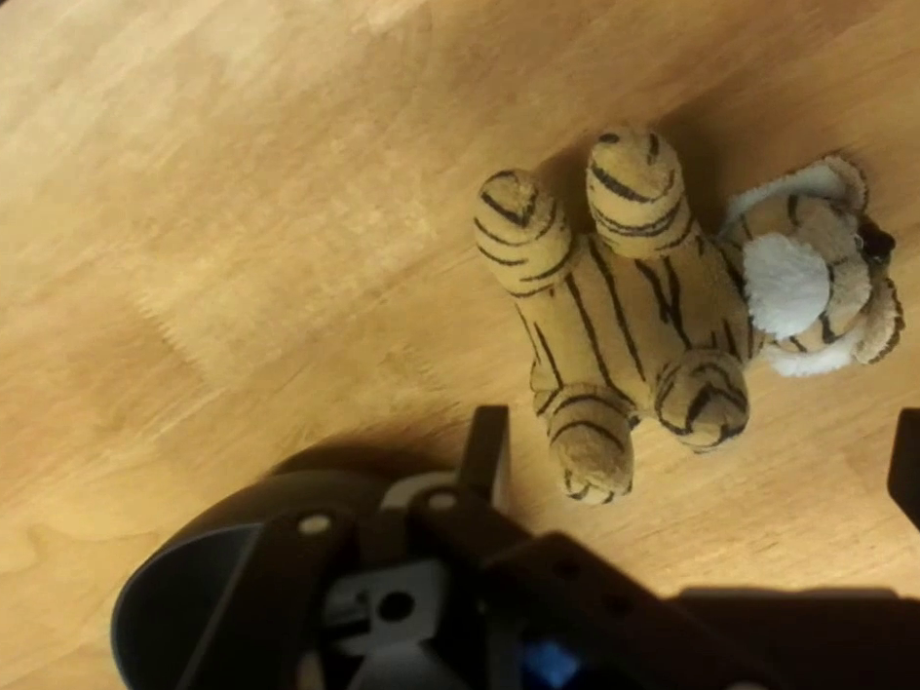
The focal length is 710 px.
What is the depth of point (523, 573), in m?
0.090
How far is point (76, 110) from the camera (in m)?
0.258
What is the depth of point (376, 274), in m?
0.284
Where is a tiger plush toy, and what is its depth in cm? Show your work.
Position in the image: (655, 300)
Endpoints: (639, 128), (748, 416)
Size in the image = sqrt((748 - 639)^2 + (416 - 128)^2) = 308 px
Physical size ≈ 9.2 cm
Distance = focal length * physical size / size in the image = 710 * 9.2 / 308 = 21.2 cm
